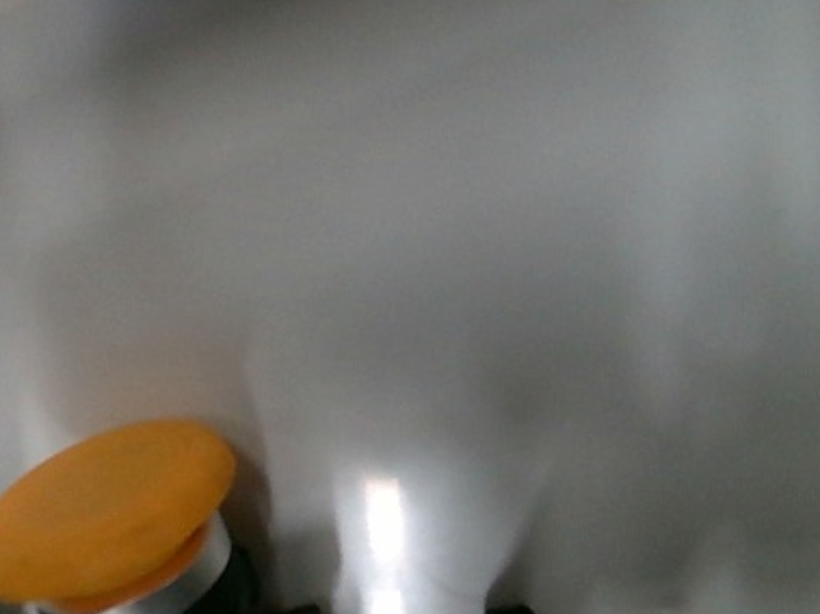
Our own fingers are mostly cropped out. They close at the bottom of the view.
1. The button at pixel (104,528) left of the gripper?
Yes.
